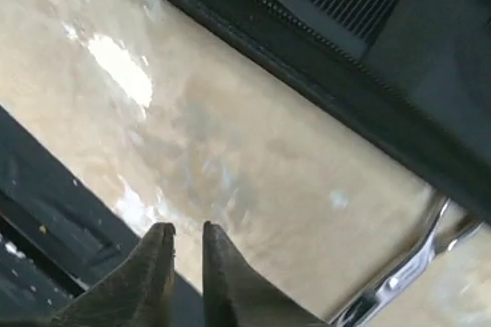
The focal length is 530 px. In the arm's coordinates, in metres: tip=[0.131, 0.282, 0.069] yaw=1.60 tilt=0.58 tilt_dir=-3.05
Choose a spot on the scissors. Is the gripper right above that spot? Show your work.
Scissors: at (407, 267)
Spot straight below the gripper: (194, 172)
Error right in the picture ≈ 0.090 m
Error up in the picture ≈ -0.041 m
Picture right, in the arm's axes = (cos(yaw), sin(yaw)) = (cos(1.60), sin(1.60)) = (-0.029, 1.000)
Picture up, in the arm's axes = (-sin(yaw), cos(yaw)) = (-1.000, -0.029)
Move = error right × picture right + error up × picture up = 0.090 × (-0.029, 1.000) + (-0.041) × (-1.000, -0.029) = (0.038, 0.091) m
New position = tip + move = (0.131, 0.282) + (0.038, 0.091) = (0.169, 0.373) m
Length of the move = √(0.038² + 0.091²) = 0.099 m
Lined up (within 0.02 m)? 0.099 ≥ 0.02, so no
